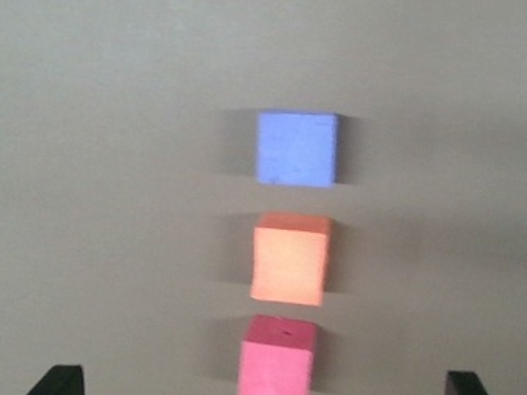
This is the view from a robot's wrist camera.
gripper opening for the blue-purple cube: 2.5in
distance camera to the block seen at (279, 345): 20.8in
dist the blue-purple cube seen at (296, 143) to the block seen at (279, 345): 6.9in
